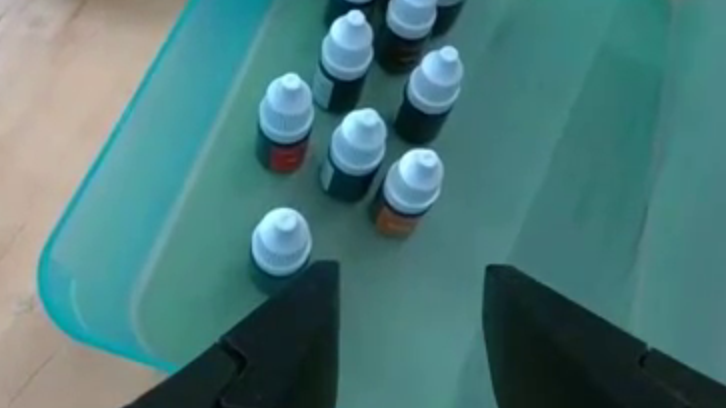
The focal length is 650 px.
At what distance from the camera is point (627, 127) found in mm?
271

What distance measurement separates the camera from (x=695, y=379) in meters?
0.068

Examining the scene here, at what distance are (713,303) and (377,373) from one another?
0.431ft

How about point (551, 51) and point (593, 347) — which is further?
point (551, 51)

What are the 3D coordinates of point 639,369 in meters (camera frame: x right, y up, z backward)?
(0.030, -0.018, -0.070)

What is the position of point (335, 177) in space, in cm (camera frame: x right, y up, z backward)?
(-1.0, 0.9, -22.5)

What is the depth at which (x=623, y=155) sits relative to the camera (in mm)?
266

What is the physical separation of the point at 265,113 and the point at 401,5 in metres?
0.066

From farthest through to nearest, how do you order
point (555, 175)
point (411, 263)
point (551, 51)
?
1. point (551, 51)
2. point (555, 175)
3. point (411, 263)

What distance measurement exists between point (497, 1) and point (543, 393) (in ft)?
0.775

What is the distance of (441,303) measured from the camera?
0.230m

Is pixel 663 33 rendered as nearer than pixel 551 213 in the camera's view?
No

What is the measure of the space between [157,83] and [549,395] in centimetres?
13.7

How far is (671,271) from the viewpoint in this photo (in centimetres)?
24.9

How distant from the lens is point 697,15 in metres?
0.289

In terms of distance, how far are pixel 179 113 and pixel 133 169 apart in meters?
0.030

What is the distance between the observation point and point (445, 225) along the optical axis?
241 mm

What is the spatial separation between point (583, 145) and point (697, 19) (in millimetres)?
88

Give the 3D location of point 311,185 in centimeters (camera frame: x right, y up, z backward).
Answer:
(-1.9, 0.7, -23.9)

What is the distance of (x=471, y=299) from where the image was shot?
232mm

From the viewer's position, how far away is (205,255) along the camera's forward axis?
223 millimetres

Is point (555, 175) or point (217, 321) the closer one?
point (217, 321)

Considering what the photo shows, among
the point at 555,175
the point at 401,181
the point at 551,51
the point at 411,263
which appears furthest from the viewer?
the point at 551,51
